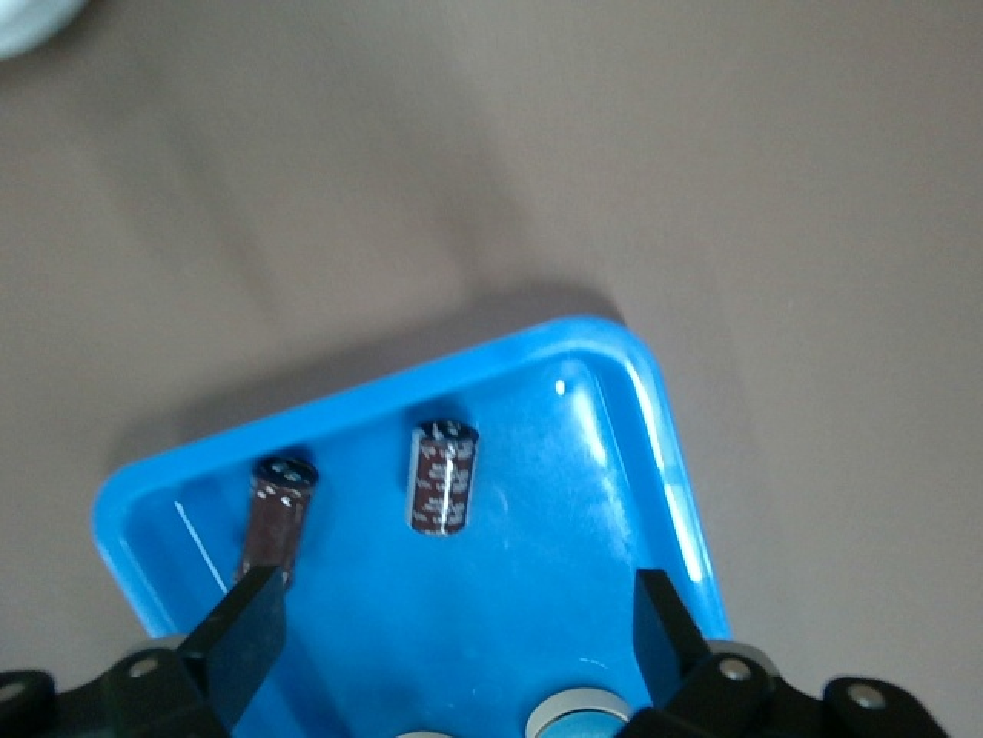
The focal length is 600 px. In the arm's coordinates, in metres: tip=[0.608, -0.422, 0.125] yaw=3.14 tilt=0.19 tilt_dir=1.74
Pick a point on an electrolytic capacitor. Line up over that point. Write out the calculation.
Electrolytic capacitor: at (284, 483)
Spot straight below the gripper: (464, 461)
Offset right in the picture ≈ -0.080 m
Offset up in the picture ≈ -0.010 m
Picture right, in the arm's axes = (cos(yaw), sin(yaw)) = (cos(3.14), sin(3.14)) = (-1.000, 0.002)
Picture up, in the arm's axes = (-sin(yaw), cos(yaw)) = (-0.002, -1.000)
Move = offset right × picture right + offset up × picture up = -0.080 × (-1.000, 0.002) + (-0.010) × (-0.002, -1.000) = (0.080, 0.010) m
Target = tip + move = (0.608, -0.422) + (0.080, 0.010) = (0.688, -0.412) m
Distance to move = √(0.080² + 0.010²) = 0.081 m
Lined up already (within 0.02 m)? 0.081 ≥ 0.02, so no
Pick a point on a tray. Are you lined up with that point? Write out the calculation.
Tray: at (418, 631)
Spot straight below the gripper: (464, 461)
Offset right in the picture ≈ -0.029 m
Offset up in the picture ≈ -0.106 m
Picture right, in the arm's axes = (cos(yaw), sin(yaw)) = (cos(3.14), sin(3.14)) = (-1.000, 0.002)
Picture up, in the arm's axes = (-sin(yaw), cos(yaw)) = (-0.002, -1.000)
Move = offset right × picture right + offset up × picture up = -0.029 × (-1.000, 0.002) + (-0.106) × (-0.002, -1.000) = (0.029, 0.106) m
Target = tip + move = (0.608, -0.422) + (0.029, 0.106) = (0.637, -0.316) m
Distance to move = √(0.029² + 0.106²) = 0.110 m
Lined up (within 0.02 m)? 0.110 ≥ 0.02, so no
